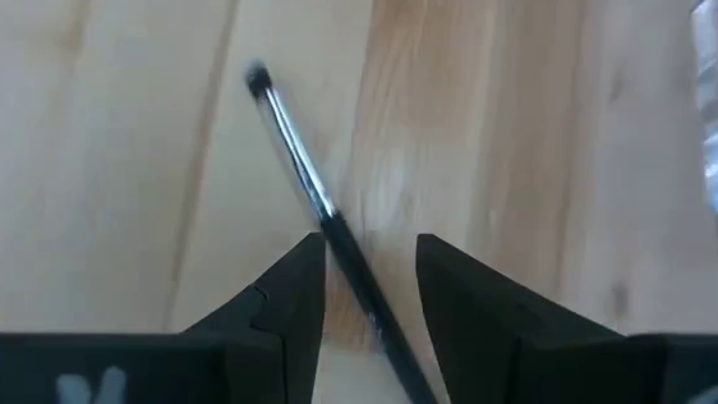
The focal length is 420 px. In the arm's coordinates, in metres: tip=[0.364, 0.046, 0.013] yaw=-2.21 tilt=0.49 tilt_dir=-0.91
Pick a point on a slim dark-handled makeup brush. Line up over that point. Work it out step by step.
Slim dark-handled makeup brush: pixel (337, 233)
Spot straight below the gripper: (354, 242)
Error right in the picture ≈ -0.005 m
Error up in the picture ≈ 0.002 m
Picture right, in the arm's axes = (cos(yaw), sin(yaw)) = (cos(-2.21), sin(-2.21)) = (-0.597, -0.803)
Picture up, in the arm's axes = (-sin(yaw), cos(yaw)) = (0.803, -0.597)
Move = error right * picture right + error up * picture up = -0.005 * (-0.597, -0.803) + 0.002 * (0.803, -0.597) = (0.005, 0.003) m
Goal = tip + move = (0.364, 0.046) + (0.005, 0.003) = (0.369, 0.049) m
Length of the move = sqrt(0.005^2 + 0.003^2) = 0.006 m
Lined up before the move (within 0.02 m)? 0.006 < 0.02, so yes
